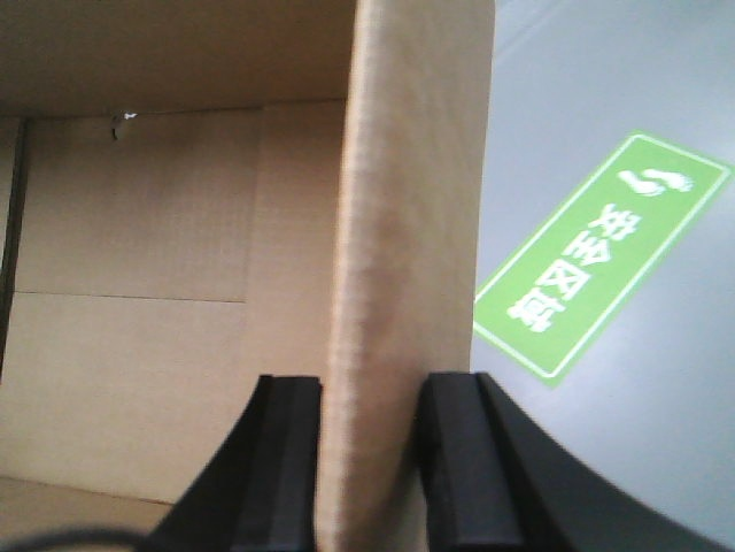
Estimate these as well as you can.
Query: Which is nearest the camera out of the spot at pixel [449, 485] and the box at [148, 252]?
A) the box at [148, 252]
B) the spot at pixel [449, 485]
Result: B)
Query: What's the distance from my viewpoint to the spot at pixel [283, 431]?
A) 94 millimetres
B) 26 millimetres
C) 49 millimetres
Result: A)
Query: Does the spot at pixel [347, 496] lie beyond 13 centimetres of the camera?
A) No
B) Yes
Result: A)
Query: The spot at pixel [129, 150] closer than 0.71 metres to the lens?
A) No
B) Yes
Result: B)
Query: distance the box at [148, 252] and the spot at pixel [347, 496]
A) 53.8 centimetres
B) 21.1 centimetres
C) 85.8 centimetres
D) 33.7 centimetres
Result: D)
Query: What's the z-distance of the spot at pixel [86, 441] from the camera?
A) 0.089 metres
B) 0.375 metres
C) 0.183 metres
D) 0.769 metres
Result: B)
